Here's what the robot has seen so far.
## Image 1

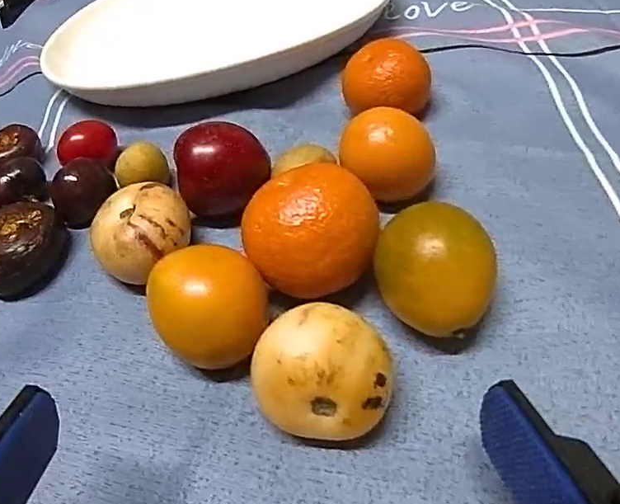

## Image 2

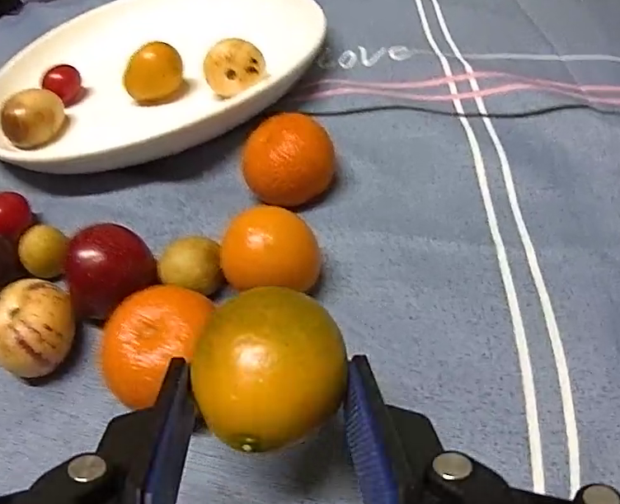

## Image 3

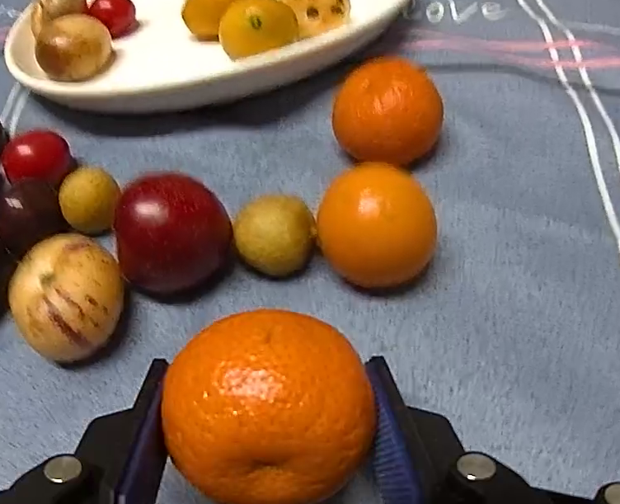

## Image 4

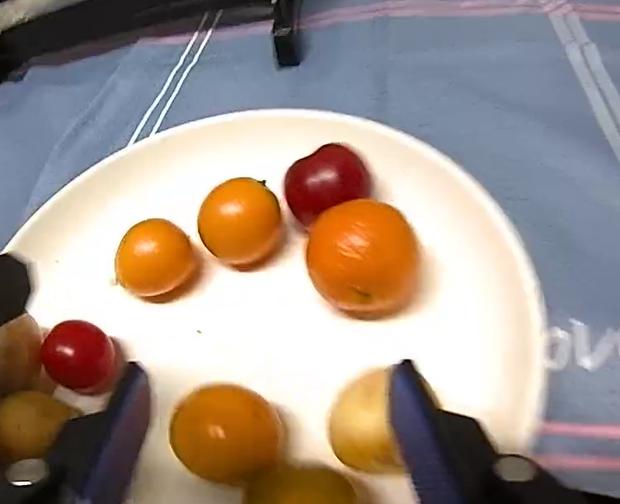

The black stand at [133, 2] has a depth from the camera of 39.5 centimetres.
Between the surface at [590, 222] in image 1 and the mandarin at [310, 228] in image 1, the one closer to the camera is the mandarin at [310, 228] in image 1.
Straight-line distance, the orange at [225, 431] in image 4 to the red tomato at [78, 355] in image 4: 8.0 centimetres.
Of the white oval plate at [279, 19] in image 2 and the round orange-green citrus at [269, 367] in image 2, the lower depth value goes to the round orange-green citrus.
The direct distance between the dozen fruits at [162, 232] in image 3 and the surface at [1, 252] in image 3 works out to 7.4 centimetres.
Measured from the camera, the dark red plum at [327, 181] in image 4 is 21.4 centimetres away.
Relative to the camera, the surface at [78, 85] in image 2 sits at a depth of 31.9 centimetres.
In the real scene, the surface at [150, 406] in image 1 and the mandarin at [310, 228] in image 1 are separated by 7.4 centimetres, point to point.
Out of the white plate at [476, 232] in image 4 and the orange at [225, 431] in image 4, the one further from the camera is the white plate.
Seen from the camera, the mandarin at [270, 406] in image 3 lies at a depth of 9.0 centimetres.
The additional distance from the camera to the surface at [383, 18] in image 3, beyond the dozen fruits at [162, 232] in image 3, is 7.2 centimetres.
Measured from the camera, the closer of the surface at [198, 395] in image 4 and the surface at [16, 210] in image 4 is the surface at [198, 395] in image 4.
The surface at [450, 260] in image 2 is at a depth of 20.7 centimetres.
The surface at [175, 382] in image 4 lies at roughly 20.5 centimetres from the camera.
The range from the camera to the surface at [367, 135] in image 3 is 18.5 centimetres.
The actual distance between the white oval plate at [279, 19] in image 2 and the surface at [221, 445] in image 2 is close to 30.7 centimetres.
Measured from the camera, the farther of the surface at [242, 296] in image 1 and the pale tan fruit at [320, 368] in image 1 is the surface at [242, 296] in image 1.
